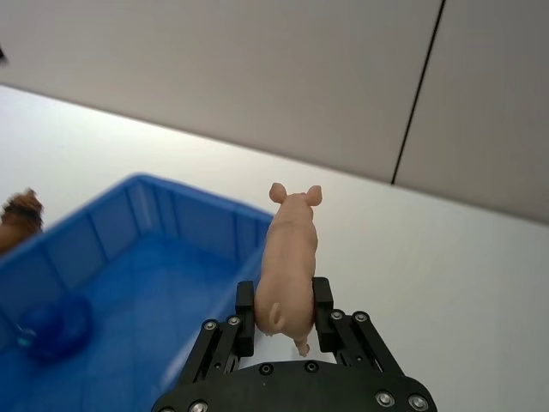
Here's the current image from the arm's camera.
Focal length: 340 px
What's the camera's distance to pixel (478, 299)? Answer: 0.327 m from the camera.
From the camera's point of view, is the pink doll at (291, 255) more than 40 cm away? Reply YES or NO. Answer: NO
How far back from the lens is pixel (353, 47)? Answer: Its depth is about 0.416 m.
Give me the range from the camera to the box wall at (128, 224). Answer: Approximately 0.355 m.
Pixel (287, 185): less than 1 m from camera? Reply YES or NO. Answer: YES
